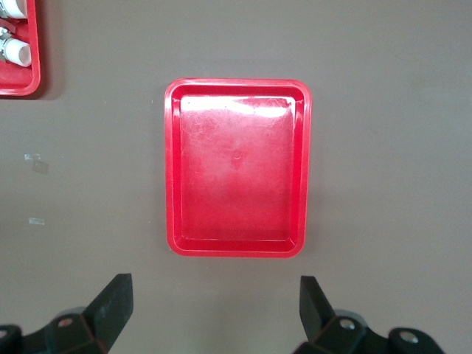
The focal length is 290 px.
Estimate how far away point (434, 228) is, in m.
0.57
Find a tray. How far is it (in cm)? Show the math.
Location: (238, 132)
Endpoints: (235, 256), (238, 79)
Apparent size = sqrt((238 - 235)**2 + (256 - 79)**2) = 177 px
Physical size ~ 32.9 cm
Distance = focal length * physical size / apparent size = 290 * 32.9 / 177 = 53.9 cm
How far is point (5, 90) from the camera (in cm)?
51.1
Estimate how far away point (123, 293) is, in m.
0.14
